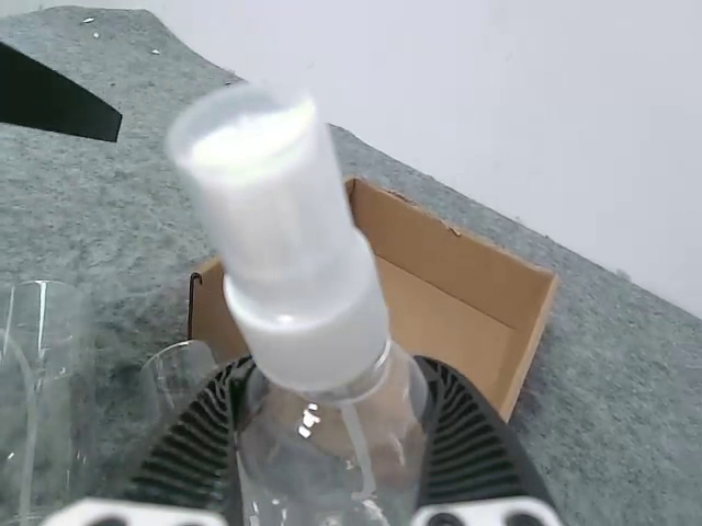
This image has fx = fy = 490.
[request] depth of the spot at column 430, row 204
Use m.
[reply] 0.44 meters, roughly.
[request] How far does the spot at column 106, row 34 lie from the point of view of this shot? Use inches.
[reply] Maybe 22 inches.
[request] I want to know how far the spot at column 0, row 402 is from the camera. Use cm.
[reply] Roughly 22 centimeters from the viewpoint.
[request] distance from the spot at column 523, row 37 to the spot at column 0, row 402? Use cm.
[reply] Approximately 42 centimeters.
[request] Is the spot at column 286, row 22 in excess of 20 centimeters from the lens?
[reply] yes
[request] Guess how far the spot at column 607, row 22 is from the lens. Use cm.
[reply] The camera is 36 centimeters from the spot at column 607, row 22.
